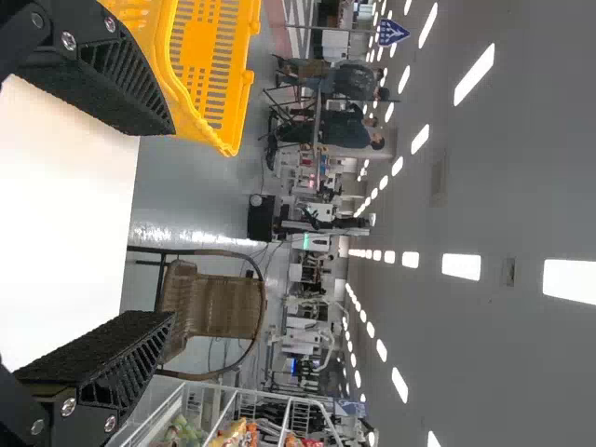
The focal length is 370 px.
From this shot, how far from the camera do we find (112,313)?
1.981 ft

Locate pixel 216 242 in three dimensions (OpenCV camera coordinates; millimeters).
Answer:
(-798, 198, 3430)

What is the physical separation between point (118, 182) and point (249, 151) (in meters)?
3.876

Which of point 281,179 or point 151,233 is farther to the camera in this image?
point 281,179

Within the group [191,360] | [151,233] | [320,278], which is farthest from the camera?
[320,278]

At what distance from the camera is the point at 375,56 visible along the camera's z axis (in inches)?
376.15

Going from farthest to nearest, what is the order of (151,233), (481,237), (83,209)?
(481,237) > (151,233) > (83,209)

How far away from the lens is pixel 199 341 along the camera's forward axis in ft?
11.035

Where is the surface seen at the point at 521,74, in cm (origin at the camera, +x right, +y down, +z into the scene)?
(208.8, -139.6, 345.4)

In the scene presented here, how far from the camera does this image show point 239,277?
1.931m

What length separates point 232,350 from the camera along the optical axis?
15.043 ft

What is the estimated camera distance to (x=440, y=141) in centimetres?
556.0

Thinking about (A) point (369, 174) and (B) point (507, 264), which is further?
(A) point (369, 174)

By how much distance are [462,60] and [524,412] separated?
424.5cm

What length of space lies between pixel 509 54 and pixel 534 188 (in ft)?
5.135

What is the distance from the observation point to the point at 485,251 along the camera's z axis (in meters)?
3.875

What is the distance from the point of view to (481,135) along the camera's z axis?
419.9 cm

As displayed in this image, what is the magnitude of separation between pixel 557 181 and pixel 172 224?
288.5 centimetres

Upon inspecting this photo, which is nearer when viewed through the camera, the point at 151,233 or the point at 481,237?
the point at 151,233

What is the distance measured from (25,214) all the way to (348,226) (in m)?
4.340

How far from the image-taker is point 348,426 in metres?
3.874

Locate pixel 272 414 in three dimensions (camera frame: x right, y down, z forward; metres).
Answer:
(-0.332, 2.171, 4.083)

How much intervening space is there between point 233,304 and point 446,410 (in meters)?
3.840
